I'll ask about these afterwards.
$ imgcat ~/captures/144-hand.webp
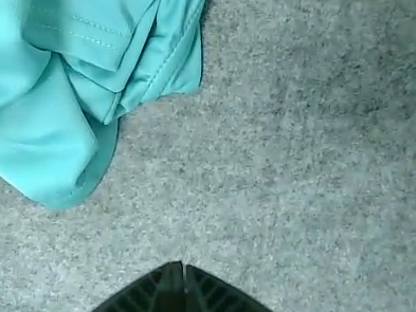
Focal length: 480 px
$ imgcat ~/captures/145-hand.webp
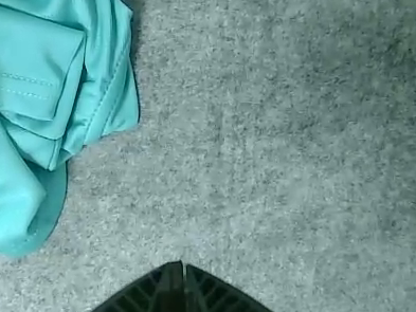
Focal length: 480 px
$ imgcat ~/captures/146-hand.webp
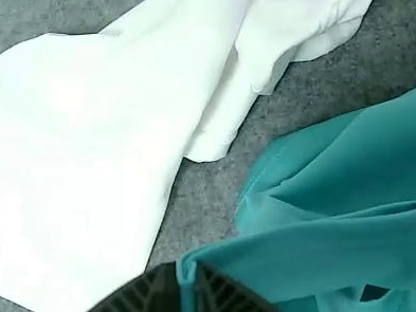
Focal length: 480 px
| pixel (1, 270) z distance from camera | 29 centimeters |
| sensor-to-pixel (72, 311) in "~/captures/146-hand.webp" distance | 28 centimeters |
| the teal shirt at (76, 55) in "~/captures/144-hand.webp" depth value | 22 centimeters |
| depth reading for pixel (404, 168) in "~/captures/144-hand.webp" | 23 centimeters |
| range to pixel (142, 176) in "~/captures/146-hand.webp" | 27 centimeters |
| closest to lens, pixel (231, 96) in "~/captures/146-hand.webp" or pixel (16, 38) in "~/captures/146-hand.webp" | pixel (231, 96) in "~/captures/146-hand.webp" |
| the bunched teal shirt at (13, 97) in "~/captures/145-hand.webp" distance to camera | 22 centimeters |
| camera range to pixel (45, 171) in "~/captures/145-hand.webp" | 24 centimeters |
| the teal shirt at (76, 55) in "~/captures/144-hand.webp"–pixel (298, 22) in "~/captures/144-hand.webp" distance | 10 centimeters |
